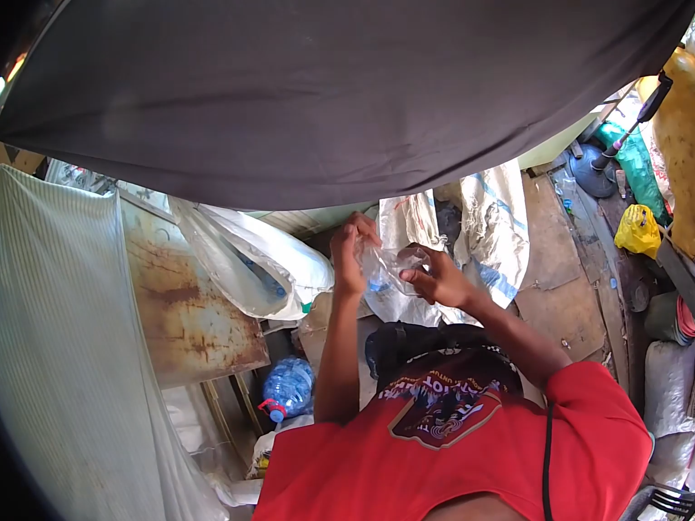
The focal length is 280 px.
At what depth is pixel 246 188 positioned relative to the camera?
24.25 inches

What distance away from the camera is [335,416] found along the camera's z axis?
0.40 m

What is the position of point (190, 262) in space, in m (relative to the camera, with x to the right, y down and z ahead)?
(-0.680, 0.015, 1.066)

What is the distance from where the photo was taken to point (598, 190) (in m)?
1.14

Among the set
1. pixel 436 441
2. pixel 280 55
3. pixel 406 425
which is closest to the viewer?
pixel 436 441

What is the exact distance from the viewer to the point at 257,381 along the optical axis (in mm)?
1310

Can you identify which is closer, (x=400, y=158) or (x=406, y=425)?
(x=406, y=425)

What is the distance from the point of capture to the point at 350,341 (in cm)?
41.1

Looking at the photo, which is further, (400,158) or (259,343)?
(259,343)

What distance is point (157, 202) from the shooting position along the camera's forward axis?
914mm

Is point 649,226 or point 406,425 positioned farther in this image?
point 649,226

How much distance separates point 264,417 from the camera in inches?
46.43

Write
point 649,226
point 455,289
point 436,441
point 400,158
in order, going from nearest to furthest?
point 436,441 → point 455,289 → point 400,158 → point 649,226

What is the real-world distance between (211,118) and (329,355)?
0.49 m

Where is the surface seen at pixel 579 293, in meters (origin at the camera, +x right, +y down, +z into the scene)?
(1.289, 0.213, 1.170)

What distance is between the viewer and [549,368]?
1.103 ft

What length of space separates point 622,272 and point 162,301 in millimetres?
2305

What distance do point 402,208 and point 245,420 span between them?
3.986 ft

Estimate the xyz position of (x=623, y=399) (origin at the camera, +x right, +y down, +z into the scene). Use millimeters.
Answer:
(307, 175, 171)

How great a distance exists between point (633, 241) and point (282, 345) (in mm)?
2575

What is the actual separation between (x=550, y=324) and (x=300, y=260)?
1292mm

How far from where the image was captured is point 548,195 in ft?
4.19

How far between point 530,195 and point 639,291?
979 mm
